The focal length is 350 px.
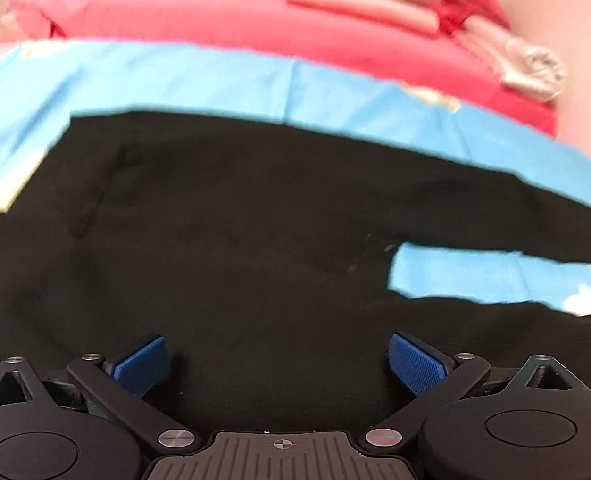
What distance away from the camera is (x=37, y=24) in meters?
0.645

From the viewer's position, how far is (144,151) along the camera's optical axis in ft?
0.845

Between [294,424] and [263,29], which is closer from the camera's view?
[294,424]

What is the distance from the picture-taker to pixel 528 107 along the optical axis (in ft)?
2.887

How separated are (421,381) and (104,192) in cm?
23.2

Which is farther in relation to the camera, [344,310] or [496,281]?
[496,281]

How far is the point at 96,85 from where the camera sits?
319mm

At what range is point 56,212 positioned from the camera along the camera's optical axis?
202 mm

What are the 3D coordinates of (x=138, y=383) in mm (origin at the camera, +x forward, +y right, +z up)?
(102, -52, -47)

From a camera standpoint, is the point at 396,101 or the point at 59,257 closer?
the point at 59,257

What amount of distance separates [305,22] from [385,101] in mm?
521

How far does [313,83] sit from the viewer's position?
41.0 cm

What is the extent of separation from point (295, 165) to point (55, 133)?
0.752 feet

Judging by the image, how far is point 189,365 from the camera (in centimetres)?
15.3

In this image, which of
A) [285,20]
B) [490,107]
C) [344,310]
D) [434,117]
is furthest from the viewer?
[490,107]

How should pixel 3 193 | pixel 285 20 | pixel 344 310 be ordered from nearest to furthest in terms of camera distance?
1. pixel 344 310
2. pixel 3 193
3. pixel 285 20

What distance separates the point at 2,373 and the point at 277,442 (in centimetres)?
8.0

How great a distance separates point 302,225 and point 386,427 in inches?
7.09

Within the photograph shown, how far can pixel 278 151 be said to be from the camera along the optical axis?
28.8cm

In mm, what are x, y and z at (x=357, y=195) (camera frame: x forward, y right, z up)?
(267, 48, 34)

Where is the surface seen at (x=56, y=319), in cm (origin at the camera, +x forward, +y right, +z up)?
(14.9, -12.4, -4.1)

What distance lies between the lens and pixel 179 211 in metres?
0.227

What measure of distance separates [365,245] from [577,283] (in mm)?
239
